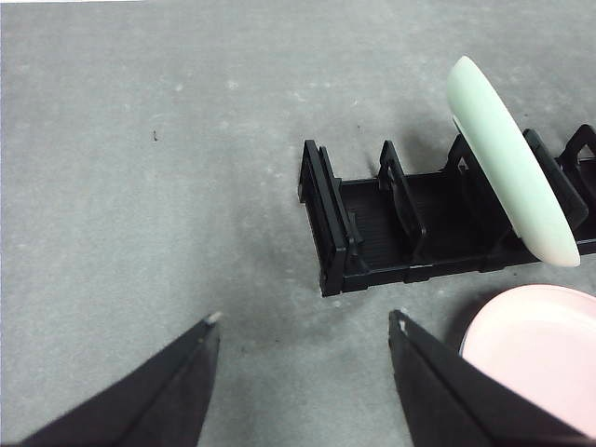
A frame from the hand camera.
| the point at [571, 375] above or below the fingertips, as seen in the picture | Below |
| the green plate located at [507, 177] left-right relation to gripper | Right |
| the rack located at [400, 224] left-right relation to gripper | Right |
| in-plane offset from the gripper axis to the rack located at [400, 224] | 9.1 cm to the right; 7.2 cm down |
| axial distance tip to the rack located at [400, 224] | 27.5 cm |
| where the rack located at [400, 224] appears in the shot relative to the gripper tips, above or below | Above |
